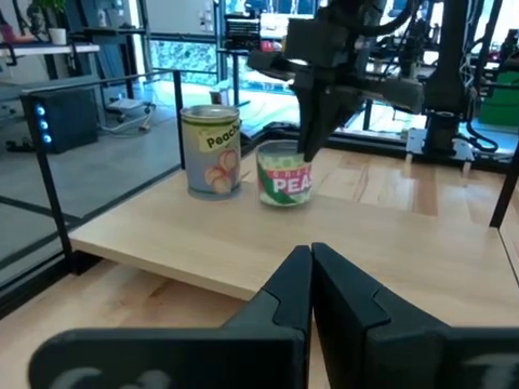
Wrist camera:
(1) Is the robot's tool lined up with the pale-labelled peach tin @ (211, 150), allowing 4.6 cm of error?
a) Yes b) No
Solution: b
(2) Give the along-axis distance from the fingertip plane to the pale-labelled peach tin @ (211, 150).
a) 48.1 cm b) 28.1 cm c) 16.4 cm
Solution: b
